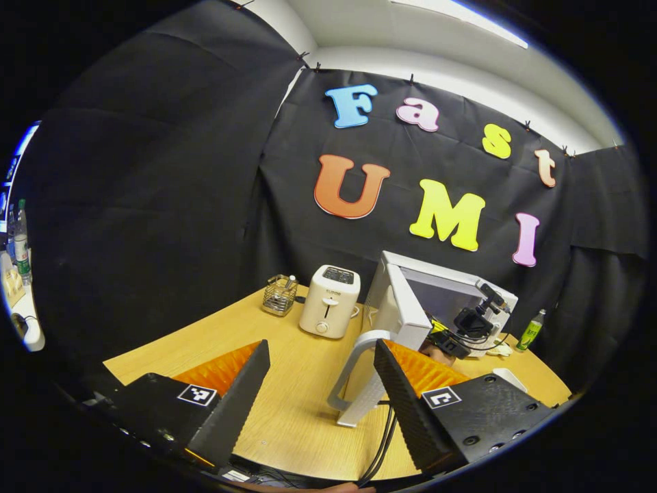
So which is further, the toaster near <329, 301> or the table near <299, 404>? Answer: It's the toaster.
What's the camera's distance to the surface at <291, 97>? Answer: 83.8 cm or so.
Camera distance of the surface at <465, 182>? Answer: Estimated at 80.7 cm.
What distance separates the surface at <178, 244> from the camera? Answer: Somewhere near 63.3 cm.
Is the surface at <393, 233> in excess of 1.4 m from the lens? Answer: Nope
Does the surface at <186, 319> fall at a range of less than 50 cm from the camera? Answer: Nope
